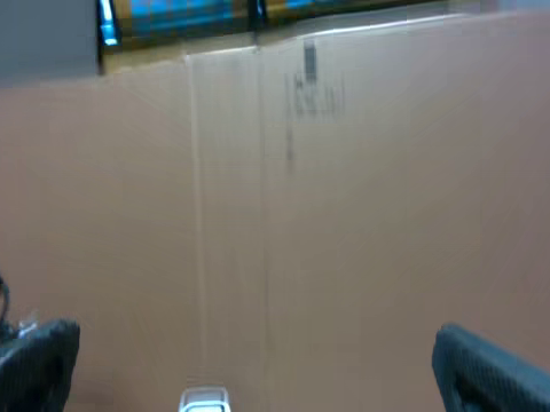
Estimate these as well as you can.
How far away does the surface at (190, 56) sit from the point where this was shot?
a) 71.7 cm
b) 130.6 cm

a)

Find how much deeper the surface at (138, 261) is than the surface at (421, 42) in this image.
a) 14.4 cm
b) 8.1 cm
c) 2.6 cm
d) 4.6 cm

a)

What's the depth of the surface at (118, 214) in this frame?
a) 154.6 cm
b) 77.3 cm
c) 38.6 cm

b)

